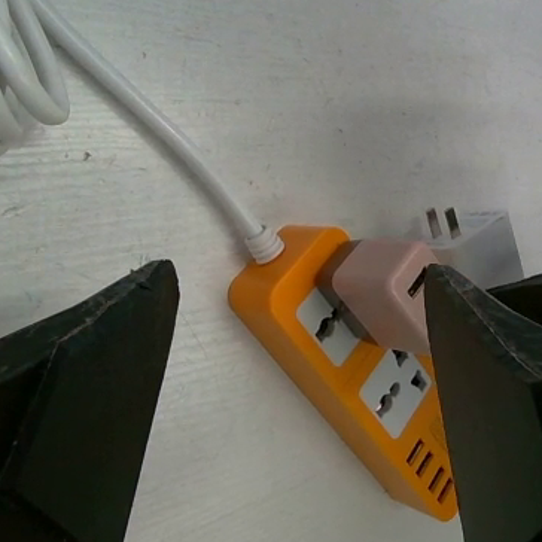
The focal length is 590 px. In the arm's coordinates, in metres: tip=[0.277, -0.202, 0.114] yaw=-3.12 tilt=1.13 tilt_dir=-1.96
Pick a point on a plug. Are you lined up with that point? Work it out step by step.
Plug: at (371, 279)
Where the gripper would land if lowered vertically: (146, 272)
Offset right in the image ≈ 0.056 m
Offset up in the image ≈ -0.001 m
Image right, in the arm's axes = (cos(yaw), sin(yaw)) = (cos(-3.12), sin(-3.12)) = (-1.000, -0.022)
Image up, in the arm's axes = (-sin(yaw), cos(yaw)) = (0.022, -1.000)
Move = offset right × image right + offset up × image up = 0.056 × (-1.000, -0.022) + (-0.001) × (0.022, -1.000) = (-0.056, 0.000) m
Target = tip + move = (0.277, -0.202) + (-0.056, 0.000) = (0.221, -0.202) m
Distance to move = √((-0.056)² + 0.000²) = 0.056 m
Lined up (within 0.02 m)? 0.056 ≥ 0.02, so no
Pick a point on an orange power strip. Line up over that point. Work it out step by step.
Orange power strip: at (375, 392)
Where the gripper would land if lowered vertically: (146, 272)
Offset right in the image ≈ 0.093 m
Offset up in the image ≈ -0.052 m
Image right, in the arm's axes = (cos(yaw), sin(yaw)) = (cos(-3.12), sin(-3.12)) = (-1.000, -0.022)
Image up, in the arm's axes = (-sin(yaw), cos(yaw)) = (0.022, -1.000)
Move = offset right × image right + offset up × image up = 0.093 × (-1.000, -0.022) + (-0.052) × (0.022, -1.000) = (-0.094, 0.050) m
Target = tip + move = (0.277, -0.202) + (-0.094, 0.050) = (0.183, -0.152) m
Distance to move = √((-0.094)² + 0.050²) = 0.106 m
Lined up already (within 0.02 m)? 0.106 ≥ 0.02, so no
